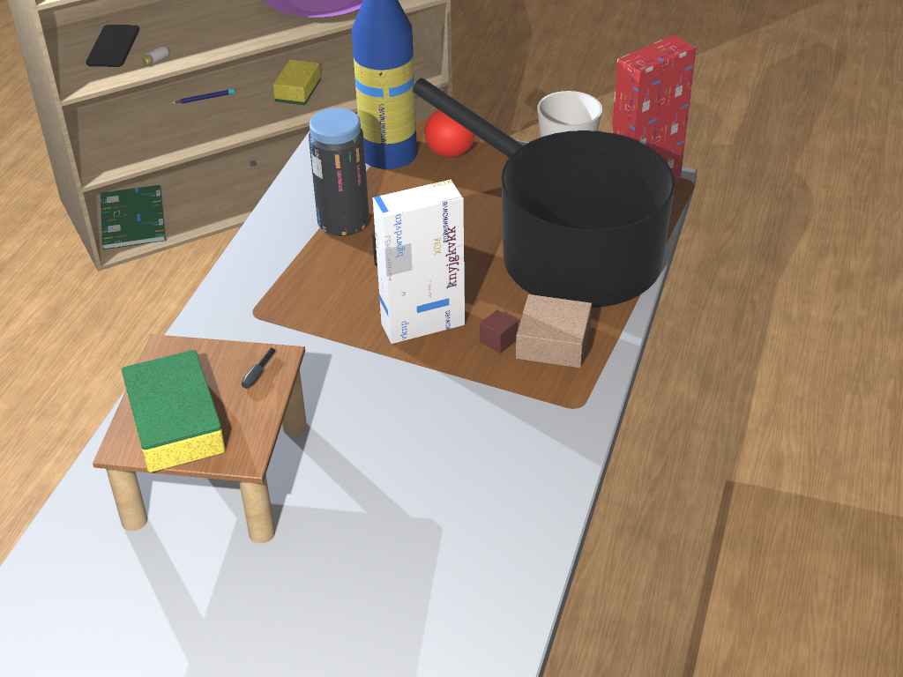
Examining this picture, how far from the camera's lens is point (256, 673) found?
1184 millimetres

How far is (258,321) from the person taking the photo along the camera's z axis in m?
1.537

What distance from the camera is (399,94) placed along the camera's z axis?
1688 millimetres

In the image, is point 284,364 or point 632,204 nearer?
point 284,364

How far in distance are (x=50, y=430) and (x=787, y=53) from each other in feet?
6.324

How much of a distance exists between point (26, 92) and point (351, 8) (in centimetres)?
96.9

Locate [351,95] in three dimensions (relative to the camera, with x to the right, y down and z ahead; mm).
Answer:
(-203, -493, 2693)

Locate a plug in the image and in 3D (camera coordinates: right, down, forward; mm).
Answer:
(257, 370), at (-192, 32, 1310)

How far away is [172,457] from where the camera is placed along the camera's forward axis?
1221 mm

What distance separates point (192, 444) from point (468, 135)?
2.261 feet

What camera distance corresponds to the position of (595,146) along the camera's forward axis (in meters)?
1.622

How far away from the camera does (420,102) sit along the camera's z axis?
2.902m

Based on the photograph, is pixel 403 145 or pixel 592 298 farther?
pixel 403 145

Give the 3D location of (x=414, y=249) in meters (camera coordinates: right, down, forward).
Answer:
(-0.040, -0.095, 1.426)

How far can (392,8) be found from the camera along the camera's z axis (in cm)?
162.6

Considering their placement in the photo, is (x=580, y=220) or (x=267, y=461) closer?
(x=267, y=461)

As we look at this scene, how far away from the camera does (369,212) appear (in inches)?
65.48

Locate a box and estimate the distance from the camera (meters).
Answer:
(656, 98), 1.603 meters

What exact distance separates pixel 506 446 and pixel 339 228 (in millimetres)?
405
